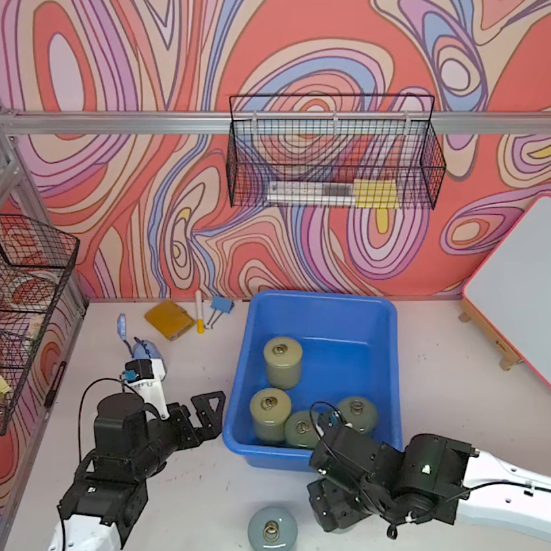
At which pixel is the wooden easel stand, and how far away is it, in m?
(470, 311), 1.132 m
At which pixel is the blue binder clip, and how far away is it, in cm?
(219, 305), 120.9 cm
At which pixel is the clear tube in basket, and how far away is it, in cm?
(313, 194), 83.6 cm
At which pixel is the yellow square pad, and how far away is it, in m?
(169, 318), 1.180 m
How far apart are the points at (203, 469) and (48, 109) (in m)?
0.722
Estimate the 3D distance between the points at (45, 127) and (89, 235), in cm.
25.5
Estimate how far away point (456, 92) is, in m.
0.901
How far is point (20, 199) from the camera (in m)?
1.005
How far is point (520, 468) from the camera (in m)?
0.483
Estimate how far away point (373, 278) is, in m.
1.225
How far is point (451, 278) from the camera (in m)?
1.214
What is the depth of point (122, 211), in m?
1.073
